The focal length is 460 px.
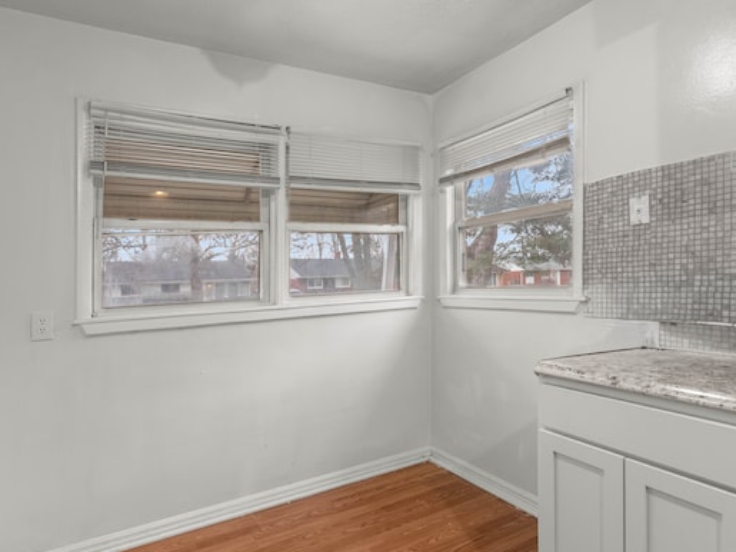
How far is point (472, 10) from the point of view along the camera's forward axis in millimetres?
2082

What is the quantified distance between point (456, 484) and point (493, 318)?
100cm

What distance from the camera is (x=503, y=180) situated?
2670 mm

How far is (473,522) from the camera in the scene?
233 centimetres

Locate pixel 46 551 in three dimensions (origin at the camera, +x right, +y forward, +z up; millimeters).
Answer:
(-1402, 1944, -1198)

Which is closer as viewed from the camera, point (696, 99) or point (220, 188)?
point (696, 99)

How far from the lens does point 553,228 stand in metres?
2.40

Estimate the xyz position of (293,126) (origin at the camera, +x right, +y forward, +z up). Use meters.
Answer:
(-0.42, 2.57, 0.84)

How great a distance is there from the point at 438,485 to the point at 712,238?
1858mm

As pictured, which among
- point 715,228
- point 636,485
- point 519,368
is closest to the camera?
point 636,485

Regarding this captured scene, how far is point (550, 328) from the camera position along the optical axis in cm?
231

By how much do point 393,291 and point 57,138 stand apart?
2025 millimetres

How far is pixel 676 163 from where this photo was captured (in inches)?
72.1

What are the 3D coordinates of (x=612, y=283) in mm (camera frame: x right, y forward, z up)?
(1034, 2049, -32)

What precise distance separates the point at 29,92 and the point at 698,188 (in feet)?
8.90

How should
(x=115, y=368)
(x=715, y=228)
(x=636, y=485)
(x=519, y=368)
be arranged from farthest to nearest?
(x=519, y=368)
(x=115, y=368)
(x=715, y=228)
(x=636, y=485)

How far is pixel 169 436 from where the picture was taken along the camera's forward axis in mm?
2225

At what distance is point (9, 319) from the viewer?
1.87 metres

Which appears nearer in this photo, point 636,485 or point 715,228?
point 636,485

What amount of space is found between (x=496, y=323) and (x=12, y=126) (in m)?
2.51

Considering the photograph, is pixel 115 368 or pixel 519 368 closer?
pixel 115 368

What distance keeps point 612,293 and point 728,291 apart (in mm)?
408

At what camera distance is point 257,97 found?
8.08 feet
